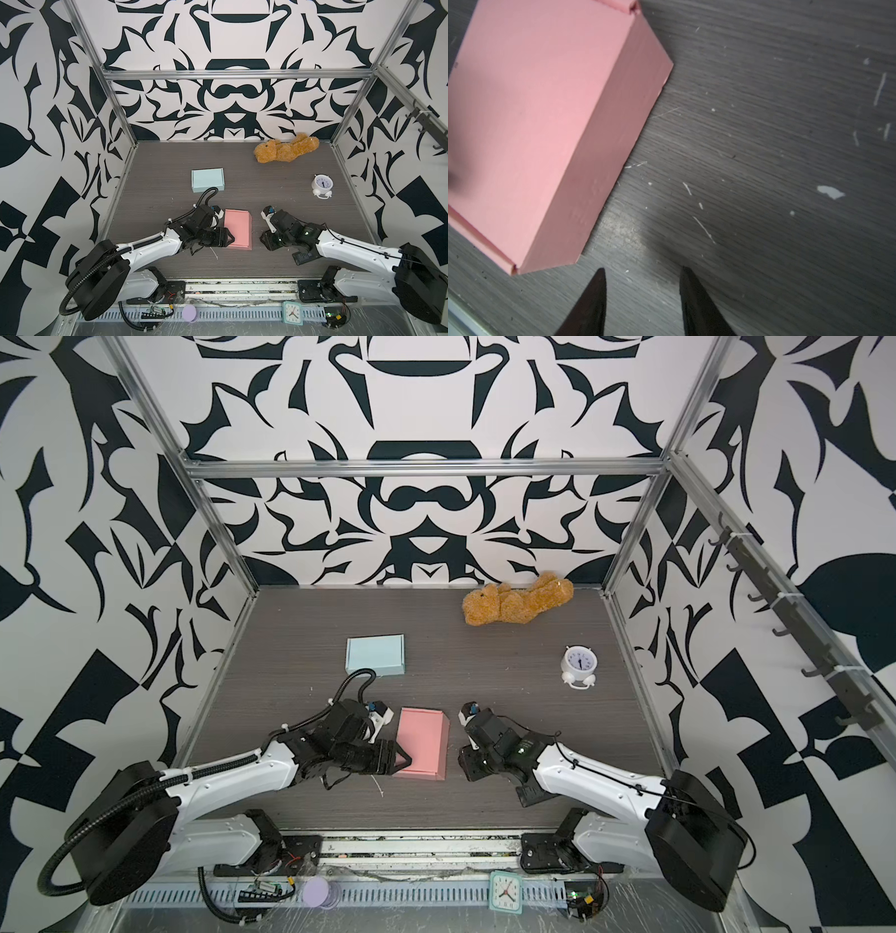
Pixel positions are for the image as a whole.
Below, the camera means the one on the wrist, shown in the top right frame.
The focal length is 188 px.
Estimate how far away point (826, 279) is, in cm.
10.7
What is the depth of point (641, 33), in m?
0.10
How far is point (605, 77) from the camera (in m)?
0.09
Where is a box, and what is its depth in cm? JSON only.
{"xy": [527, 116], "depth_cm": 10.5}
